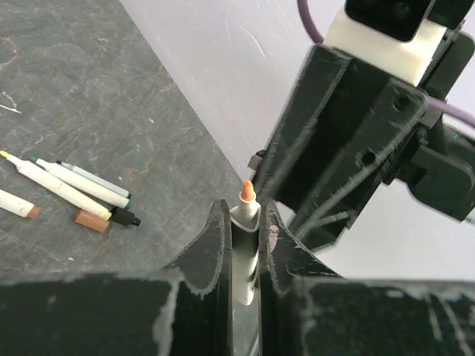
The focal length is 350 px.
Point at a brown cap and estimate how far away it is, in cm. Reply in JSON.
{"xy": [87, 220], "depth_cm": 33.3}
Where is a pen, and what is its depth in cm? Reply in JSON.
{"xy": [30, 171], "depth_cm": 31.1}
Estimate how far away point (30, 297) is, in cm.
3.3
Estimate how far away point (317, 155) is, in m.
0.203
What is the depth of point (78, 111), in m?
0.412
